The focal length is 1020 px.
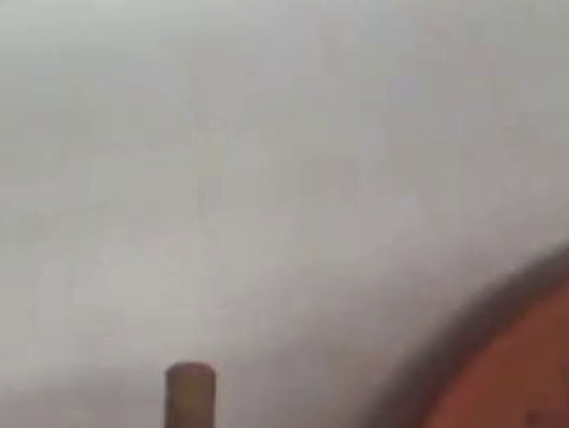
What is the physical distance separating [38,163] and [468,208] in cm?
7.3

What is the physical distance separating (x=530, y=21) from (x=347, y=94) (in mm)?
32

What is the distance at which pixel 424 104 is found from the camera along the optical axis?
17.5 centimetres

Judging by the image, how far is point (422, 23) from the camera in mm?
172

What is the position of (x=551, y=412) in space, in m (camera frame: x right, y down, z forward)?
(0.046, 0.035, 0.185)

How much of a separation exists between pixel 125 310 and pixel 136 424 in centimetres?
2.1

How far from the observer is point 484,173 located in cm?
18.0

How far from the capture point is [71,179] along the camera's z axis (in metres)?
0.16

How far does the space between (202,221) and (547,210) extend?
0.196 ft

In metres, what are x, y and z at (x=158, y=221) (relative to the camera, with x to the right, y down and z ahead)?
(-0.021, 0.001, 0.169)

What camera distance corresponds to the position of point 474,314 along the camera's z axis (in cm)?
18.5

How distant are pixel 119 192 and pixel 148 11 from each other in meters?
0.03

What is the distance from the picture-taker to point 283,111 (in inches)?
6.68

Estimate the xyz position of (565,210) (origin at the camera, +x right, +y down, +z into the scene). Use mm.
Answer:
(48, 0, 185)

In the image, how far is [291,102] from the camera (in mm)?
170

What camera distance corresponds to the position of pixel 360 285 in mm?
180

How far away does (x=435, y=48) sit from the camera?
0.17 metres

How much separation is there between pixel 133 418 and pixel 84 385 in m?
0.01
